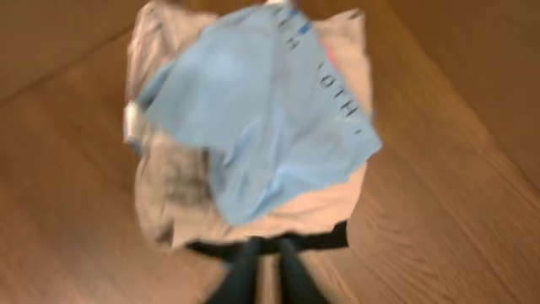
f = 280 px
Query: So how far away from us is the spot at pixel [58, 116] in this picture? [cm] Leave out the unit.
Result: 38
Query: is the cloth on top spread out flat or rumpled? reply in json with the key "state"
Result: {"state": "rumpled"}
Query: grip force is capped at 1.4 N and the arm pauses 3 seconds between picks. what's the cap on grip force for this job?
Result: 1.4 N
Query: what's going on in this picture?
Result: a blurry view from above of a light blue cloth with dark lettering lying on a beige cloth, on a brown wood-grain surface, with dark gripper tips at the bottom edge.
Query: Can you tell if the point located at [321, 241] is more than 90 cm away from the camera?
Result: no
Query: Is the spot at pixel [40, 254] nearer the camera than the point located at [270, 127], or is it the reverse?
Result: point located at [270, 127]
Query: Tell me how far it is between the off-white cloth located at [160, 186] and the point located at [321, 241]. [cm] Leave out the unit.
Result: 24
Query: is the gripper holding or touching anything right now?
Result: doesn't look like it's holding anything
